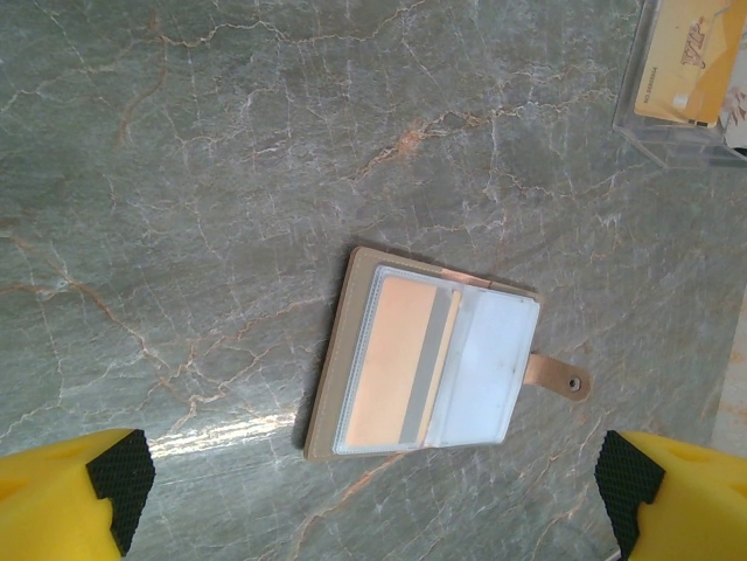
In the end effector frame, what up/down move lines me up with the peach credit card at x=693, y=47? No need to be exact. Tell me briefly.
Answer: 8 centimetres up in the tool frame.
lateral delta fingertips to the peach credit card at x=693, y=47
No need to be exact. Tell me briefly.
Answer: 22 centimetres right, roughly.
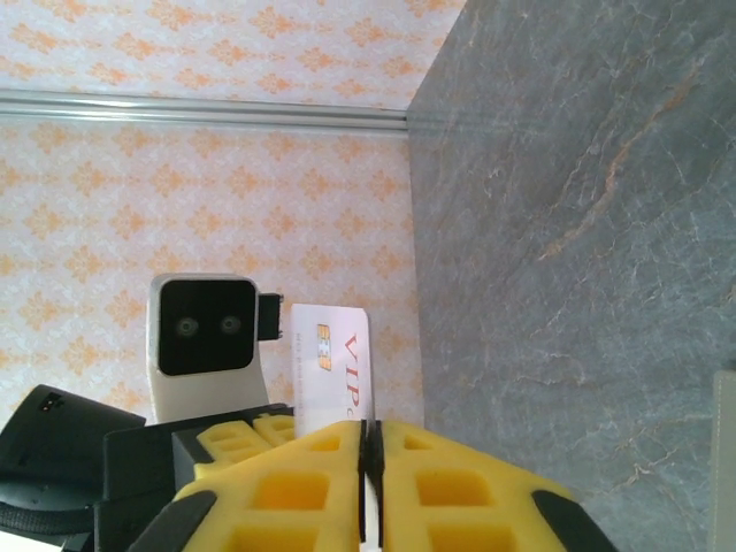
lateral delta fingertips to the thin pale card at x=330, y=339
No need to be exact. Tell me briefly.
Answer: 1 centimetre left, roughly.
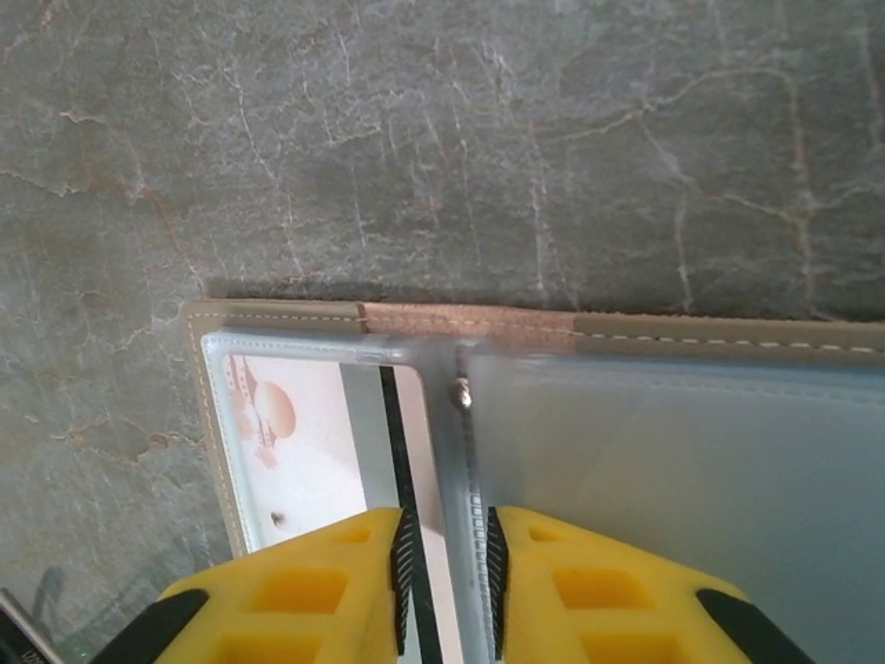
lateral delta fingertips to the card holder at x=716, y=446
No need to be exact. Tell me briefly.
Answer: 4 centimetres right, roughly.
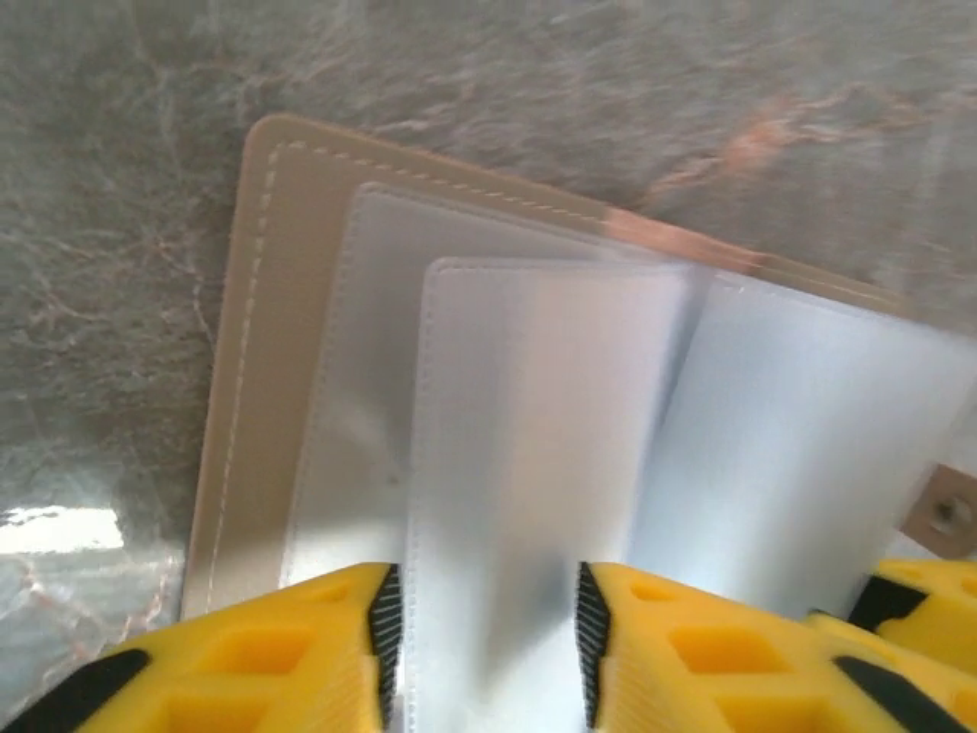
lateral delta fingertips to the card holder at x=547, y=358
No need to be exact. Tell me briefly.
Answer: 1 centimetre right, roughly.
